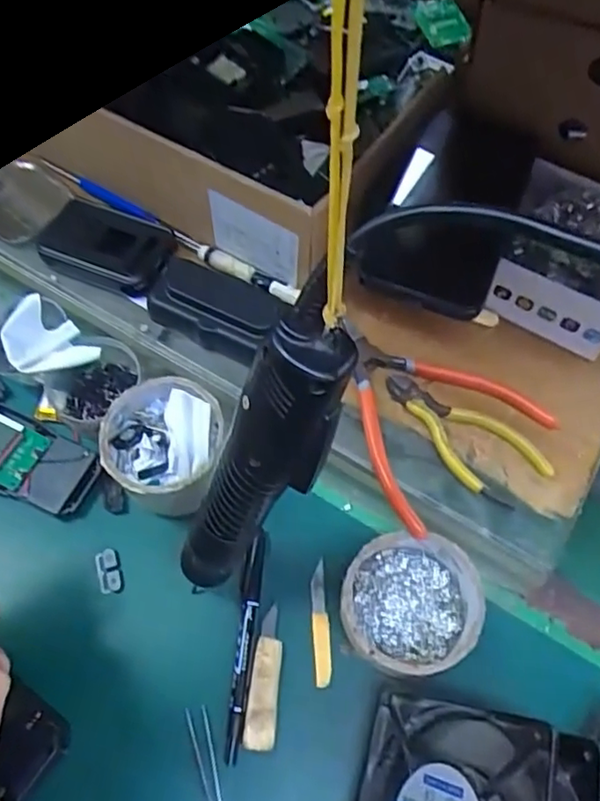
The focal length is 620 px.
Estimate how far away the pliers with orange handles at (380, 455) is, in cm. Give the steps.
Opposite edges: (344, 320), (556, 426)
True size across the view ≈ 15.6 cm
Apparent size = sqrt((556 - 344)^2 + (426 - 320)^2) = 237 px
Distance from the camera = focal length * true size / apparent size = 620 * 15.6 / 237 = 40.8 cm
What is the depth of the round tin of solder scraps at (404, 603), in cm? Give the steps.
Opposite edges: (339, 603), (486, 604)
True size across the view ≈ 9.0 cm
Apparent size = sqrt((486 - 339)^2 + (604 - 603)^2) = 147 px
Distance from the camera = focal length * true size / apparent size = 620 * 9.0 / 147 = 38.0 cm
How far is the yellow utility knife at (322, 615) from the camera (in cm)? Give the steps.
Opposite edges: (317, 564), (324, 689)
True size across the view ≈ 8.1 cm
Apparent size = sqrt((324 - 317)^2 + (689 - 564)^2) = 125 px
Distance from the camera = focal length * true size / apparent size = 620 * 8.1 / 125 = 40.2 cm
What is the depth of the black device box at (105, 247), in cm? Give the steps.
Opposite edges: (43, 228), (161, 270)
True size across the view ≈ 9.1 cm
Apparent size = sqrt((161 - 43)^2 + (270 - 228)^2) = 125 px
Distance from the camera = focal length * true size / apparent size = 620 * 9.1 / 125 = 45.1 cm
